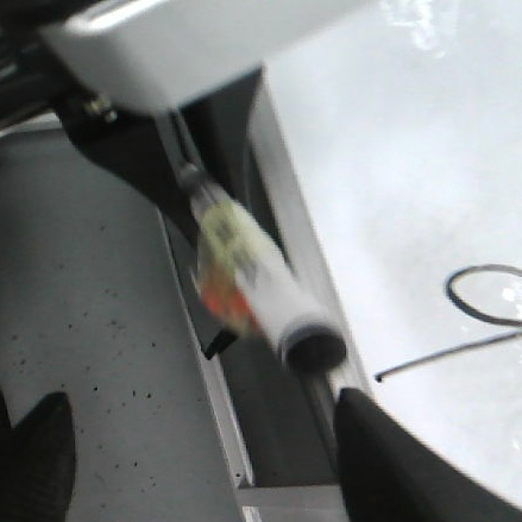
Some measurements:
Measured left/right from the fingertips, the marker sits 13 mm to the right.
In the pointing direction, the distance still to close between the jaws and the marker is 43 mm.
